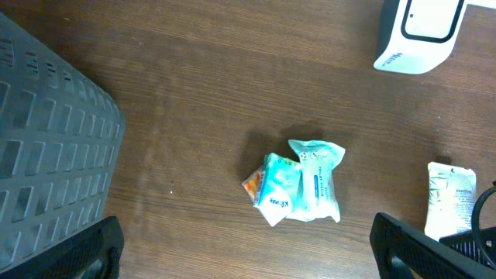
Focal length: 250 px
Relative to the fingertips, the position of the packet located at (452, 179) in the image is higher.
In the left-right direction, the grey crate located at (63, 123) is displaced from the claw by 17.0cm left.
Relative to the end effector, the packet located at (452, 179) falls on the right.
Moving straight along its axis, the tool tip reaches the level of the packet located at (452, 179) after 21.8cm.
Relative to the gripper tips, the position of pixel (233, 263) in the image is lower.
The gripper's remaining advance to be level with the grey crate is 14.2cm.
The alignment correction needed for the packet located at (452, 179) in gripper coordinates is 28.5cm right and 13.0cm down.
